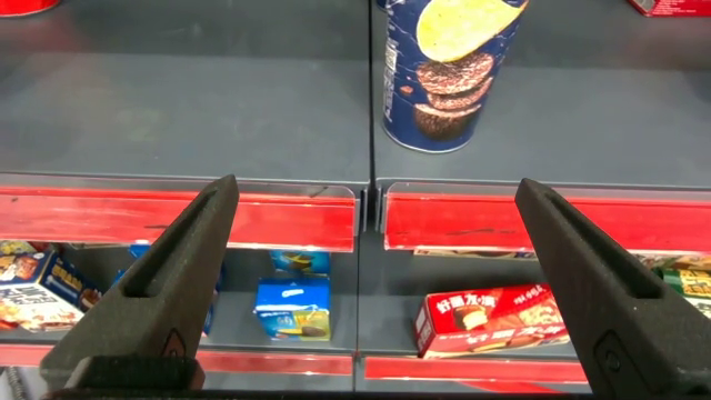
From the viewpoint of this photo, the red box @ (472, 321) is 49 cm away.
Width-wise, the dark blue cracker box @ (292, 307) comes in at 10 cm.
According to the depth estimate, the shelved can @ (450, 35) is 20 cm from the camera.
